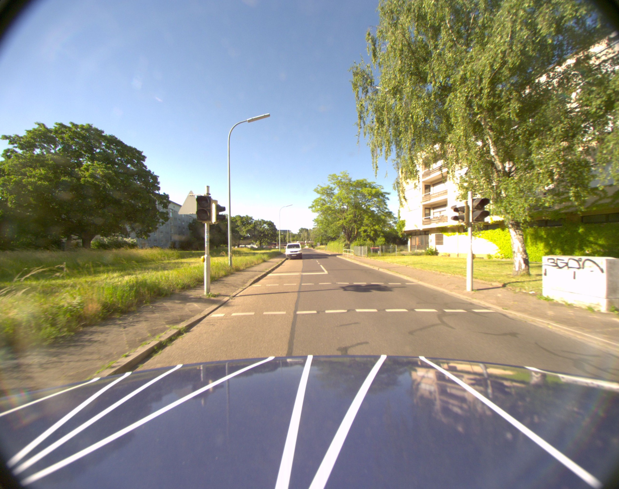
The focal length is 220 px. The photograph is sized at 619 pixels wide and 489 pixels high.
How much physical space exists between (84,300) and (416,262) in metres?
18.2

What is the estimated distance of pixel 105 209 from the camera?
26713 mm

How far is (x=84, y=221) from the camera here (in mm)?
25018

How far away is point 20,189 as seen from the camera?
18624 mm

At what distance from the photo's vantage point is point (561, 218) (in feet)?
48.0

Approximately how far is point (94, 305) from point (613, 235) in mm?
23152

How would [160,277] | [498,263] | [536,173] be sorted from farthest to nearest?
[498,263], [160,277], [536,173]

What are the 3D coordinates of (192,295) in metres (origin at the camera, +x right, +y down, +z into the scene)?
(-3.87, 1.60, 7.11)

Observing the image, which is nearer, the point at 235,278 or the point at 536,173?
the point at 536,173

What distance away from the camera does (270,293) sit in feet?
25.0

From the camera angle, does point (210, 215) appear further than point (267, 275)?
No

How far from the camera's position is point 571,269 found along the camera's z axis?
5.18 meters

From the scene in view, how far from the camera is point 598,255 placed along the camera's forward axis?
12929 mm

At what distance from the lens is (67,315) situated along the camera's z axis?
416 centimetres

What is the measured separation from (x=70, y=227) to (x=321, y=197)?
3491 centimetres

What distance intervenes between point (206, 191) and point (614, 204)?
19.9m

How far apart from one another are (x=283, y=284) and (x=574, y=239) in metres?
18.8

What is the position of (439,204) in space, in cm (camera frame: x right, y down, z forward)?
(1497, -498, 2524)

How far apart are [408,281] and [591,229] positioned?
43.7 feet

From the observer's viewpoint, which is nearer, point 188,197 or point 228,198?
point 188,197

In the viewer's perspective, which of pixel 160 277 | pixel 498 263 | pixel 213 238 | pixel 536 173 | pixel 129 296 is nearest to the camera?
pixel 129 296

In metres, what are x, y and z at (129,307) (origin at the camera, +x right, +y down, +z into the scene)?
(-4.43, 1.47, 5.32)

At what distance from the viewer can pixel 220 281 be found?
31.9ft
